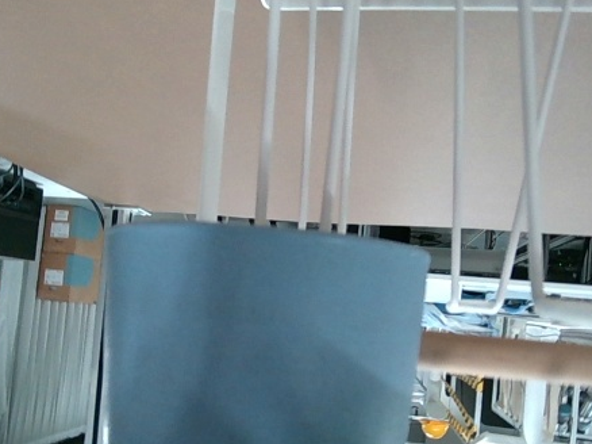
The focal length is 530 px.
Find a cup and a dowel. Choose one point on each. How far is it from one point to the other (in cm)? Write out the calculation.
Cup: pixel (253, 417), depth ≈ 9.2 cm
Dowel: pixel (557, 362), depth ≈ 16.4 cm
Difference across the image ≈ 9.0 cm
Depth difference = 16.4 − 9.2 = 7.2 cm
Straight-line distance = √(difference across the image² + depth difference²) = √(9.0² + 7.2²) = 11.5 cm
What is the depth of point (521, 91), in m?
0.35
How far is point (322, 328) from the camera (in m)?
0.09
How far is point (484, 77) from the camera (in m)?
0.33
